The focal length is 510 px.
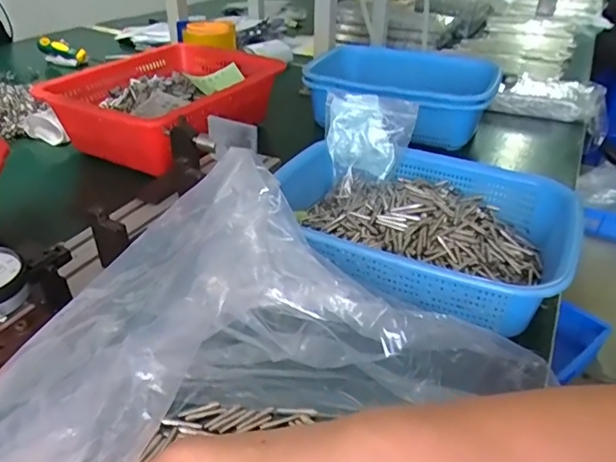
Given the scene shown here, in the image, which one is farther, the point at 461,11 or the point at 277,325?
the point at 461,11

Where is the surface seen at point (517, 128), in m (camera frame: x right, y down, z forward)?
(0.352, -0.173, 0.857)

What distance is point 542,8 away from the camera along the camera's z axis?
188.3 centimetres

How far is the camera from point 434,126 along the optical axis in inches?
28.53

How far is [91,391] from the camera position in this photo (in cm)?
22.2

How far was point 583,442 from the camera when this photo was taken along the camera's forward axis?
0.903 ft

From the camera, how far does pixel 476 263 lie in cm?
46.4

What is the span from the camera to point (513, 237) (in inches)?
20.39

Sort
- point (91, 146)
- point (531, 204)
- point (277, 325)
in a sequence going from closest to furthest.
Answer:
point (277, 325)
point (531, 204)
point (91, 146)

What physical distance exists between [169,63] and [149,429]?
79.6 cm

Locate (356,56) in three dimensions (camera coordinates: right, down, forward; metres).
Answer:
(0.083, -0.299, 0.873)

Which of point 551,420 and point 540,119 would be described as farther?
point 540,119

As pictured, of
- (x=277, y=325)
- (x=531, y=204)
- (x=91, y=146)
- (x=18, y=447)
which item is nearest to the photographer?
(x=18, y=447)

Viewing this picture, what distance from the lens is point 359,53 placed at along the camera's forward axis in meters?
0.878

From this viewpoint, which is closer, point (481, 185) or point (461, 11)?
point (481, 185)

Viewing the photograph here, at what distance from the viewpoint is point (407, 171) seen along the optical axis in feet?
1.890

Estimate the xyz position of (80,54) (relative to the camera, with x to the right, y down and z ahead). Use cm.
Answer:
(-47.7, -37.1, 107.1)

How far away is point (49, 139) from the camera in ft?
2.495

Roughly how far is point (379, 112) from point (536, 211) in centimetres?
19.0

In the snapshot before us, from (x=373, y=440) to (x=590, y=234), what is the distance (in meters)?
1.853

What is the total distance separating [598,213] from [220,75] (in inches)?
60.02

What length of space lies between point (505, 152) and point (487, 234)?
11.46 inches

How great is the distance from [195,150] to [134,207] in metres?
0.094
